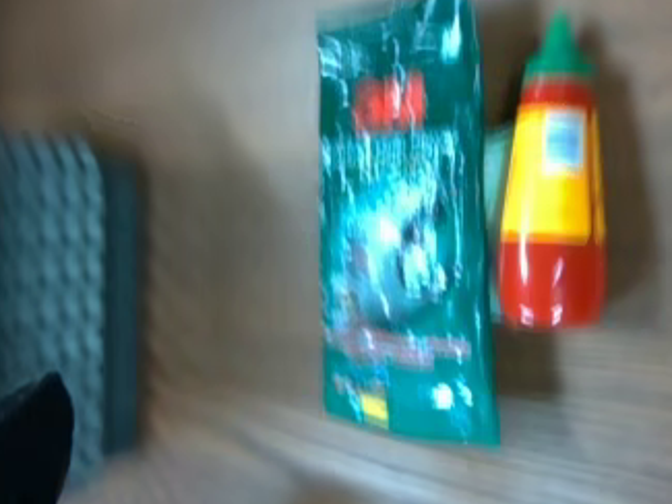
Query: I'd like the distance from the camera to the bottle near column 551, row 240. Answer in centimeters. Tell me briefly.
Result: The depth is 36.4 cm.
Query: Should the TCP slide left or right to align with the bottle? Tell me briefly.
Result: Right.
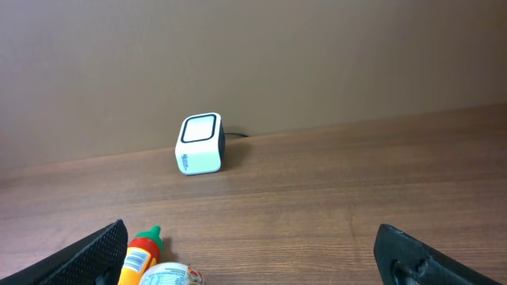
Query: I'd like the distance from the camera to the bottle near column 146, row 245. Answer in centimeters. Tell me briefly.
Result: The depth is 31.3 cm.
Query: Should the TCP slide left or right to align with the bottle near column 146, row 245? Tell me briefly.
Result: Left.
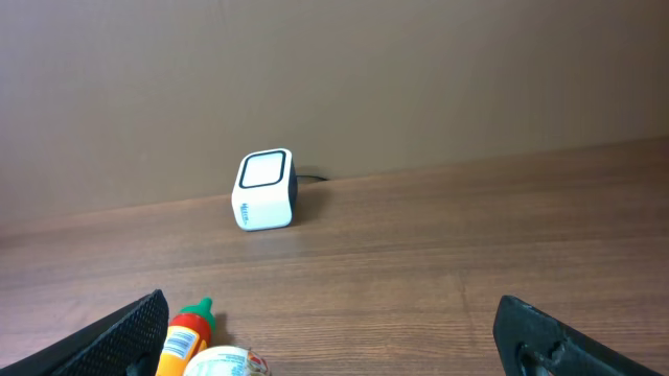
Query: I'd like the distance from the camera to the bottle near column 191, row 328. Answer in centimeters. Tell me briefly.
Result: The depth is 30.7 cm.
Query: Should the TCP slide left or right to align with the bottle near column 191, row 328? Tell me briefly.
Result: Left.
